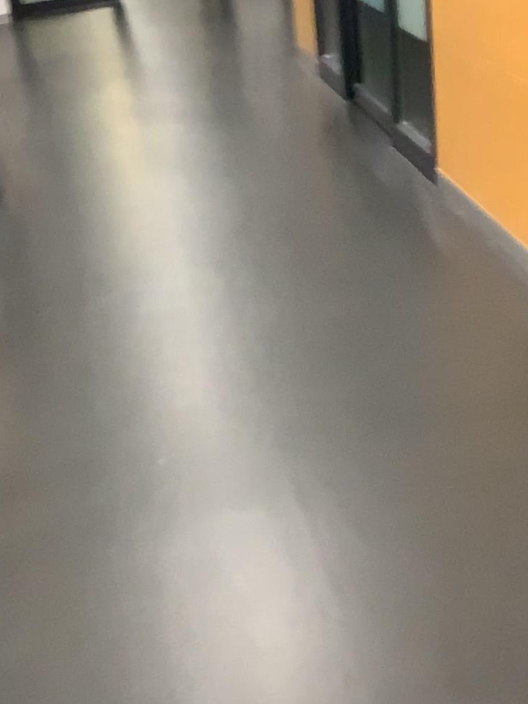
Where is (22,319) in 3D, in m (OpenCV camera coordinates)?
(-0.78, -0.10, 3.66)

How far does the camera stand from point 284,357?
125 inches

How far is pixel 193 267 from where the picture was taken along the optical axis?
389cm

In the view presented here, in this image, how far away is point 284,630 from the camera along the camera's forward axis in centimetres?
214

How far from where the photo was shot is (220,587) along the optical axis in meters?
2.28

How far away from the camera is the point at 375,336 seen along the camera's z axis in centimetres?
323

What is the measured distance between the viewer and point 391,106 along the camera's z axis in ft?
16.0

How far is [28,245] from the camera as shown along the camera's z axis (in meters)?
4.29

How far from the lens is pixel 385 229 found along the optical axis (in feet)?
13.1

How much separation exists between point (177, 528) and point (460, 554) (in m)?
0.61

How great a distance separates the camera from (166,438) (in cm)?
285

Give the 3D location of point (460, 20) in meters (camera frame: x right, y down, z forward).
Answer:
(0.60, -1.02, 3.56)

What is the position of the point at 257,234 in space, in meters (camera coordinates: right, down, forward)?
(-0.02, -0.42, 4.09)
